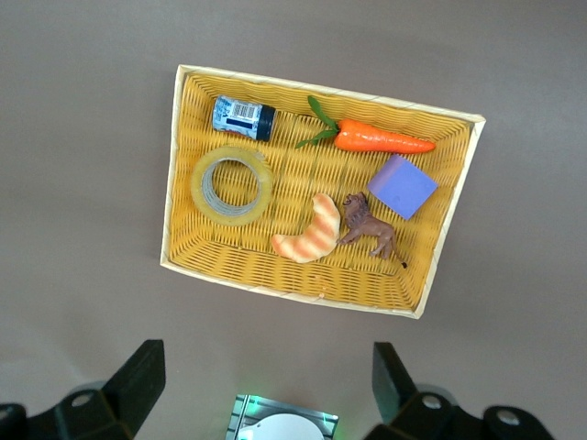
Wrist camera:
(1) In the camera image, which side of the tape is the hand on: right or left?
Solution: Right.
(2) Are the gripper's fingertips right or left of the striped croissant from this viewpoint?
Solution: Left.
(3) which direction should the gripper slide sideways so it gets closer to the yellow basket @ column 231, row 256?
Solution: Left.
